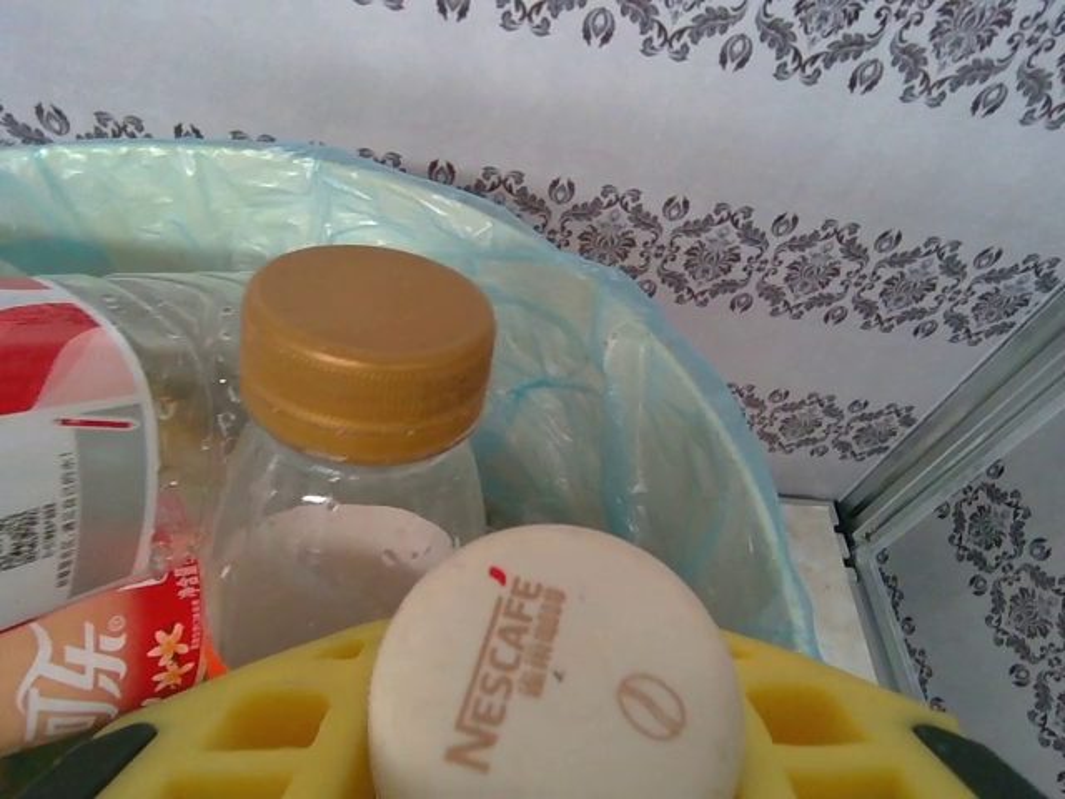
Q1. For a two-finger grasp, how wide is the cap @ (x=368, y=342)? No need to be exact. Answer in a sentence.
A1. I'd say 4 cm.

Q2. Report the depth value at the bottle @ (x=353, y=483). No need to be exact. Answer in a sentence.
A2. It's roughly 10 cm from the lens.

Q3. What's the distance to the cap @ (x=368, y=342) from the camera position? No need to be exact. Answer in a sentence.
A3. Its depth is about 9 cm.

Q4. Estimate depth: the bin. No need to be exact. Tell me briefly.
A4. Estimated at 19 cm.

